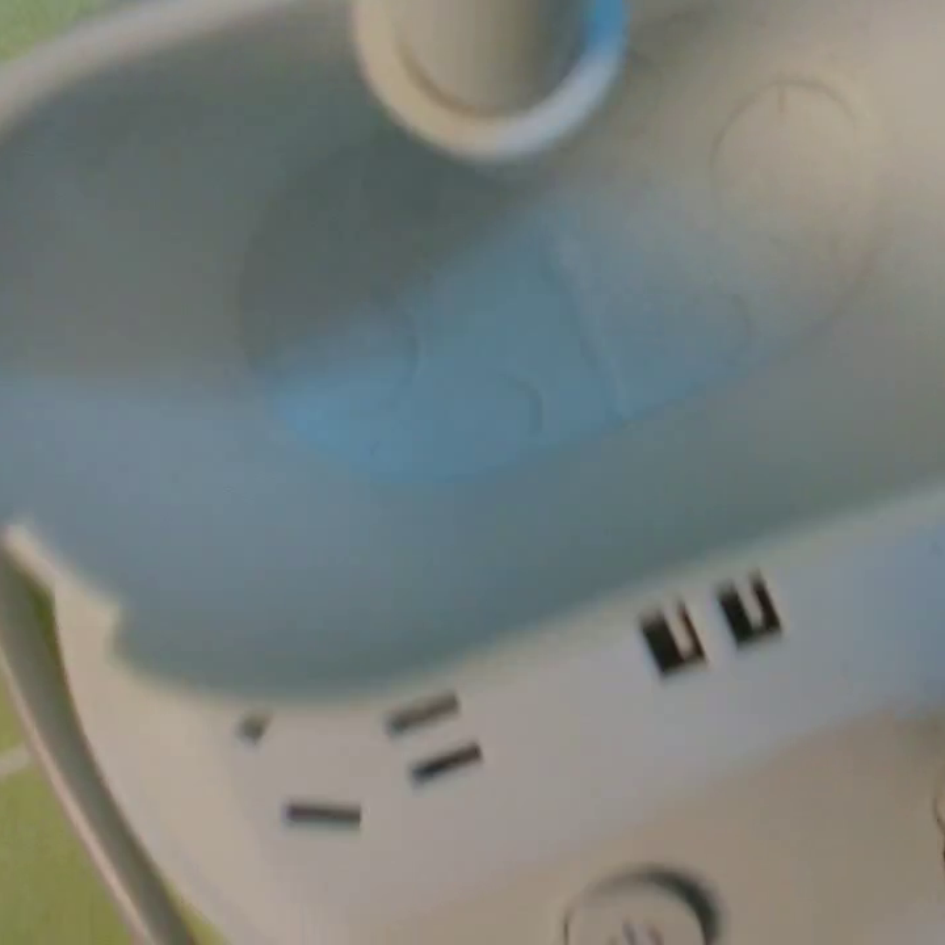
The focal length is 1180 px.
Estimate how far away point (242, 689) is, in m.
0.070
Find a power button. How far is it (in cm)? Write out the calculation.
Position in the image: (633, 910)
Edge pixels: (571, 910), (700, 910)
Size in the image = 700 - 571 = 129 px
Real size ≈ 1.4 cm
Distance from the camera = focal length * real size / size in the image = 1180 * 1.4 / 129 = 12.8 cm
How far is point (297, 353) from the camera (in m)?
0.115
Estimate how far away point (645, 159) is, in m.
0.115
